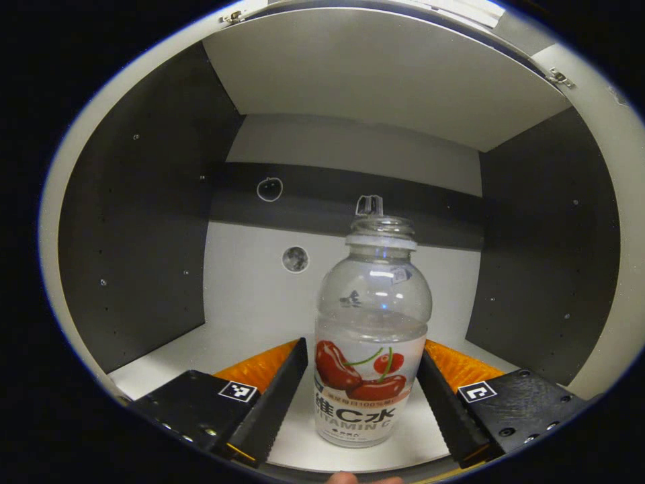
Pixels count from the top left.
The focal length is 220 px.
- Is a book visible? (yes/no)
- No
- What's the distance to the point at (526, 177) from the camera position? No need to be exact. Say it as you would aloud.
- Nineteen centimetres
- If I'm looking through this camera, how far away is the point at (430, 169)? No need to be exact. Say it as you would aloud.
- Thirty-one centimetres
